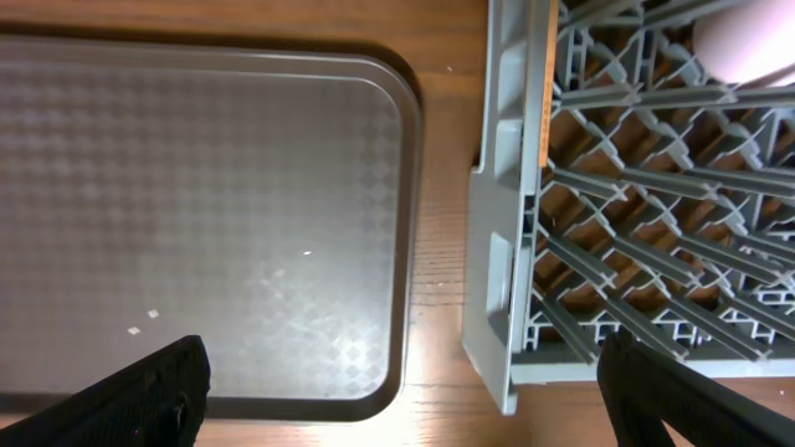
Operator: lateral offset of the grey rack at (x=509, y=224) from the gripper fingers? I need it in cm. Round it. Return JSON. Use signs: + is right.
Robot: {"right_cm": 7}
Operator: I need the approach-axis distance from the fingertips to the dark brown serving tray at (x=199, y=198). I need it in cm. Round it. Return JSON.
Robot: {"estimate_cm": 22}
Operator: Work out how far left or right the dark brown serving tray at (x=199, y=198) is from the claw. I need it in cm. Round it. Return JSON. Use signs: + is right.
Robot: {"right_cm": -15}
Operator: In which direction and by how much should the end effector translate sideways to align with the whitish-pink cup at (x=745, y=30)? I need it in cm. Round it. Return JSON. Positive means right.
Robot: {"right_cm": 20}
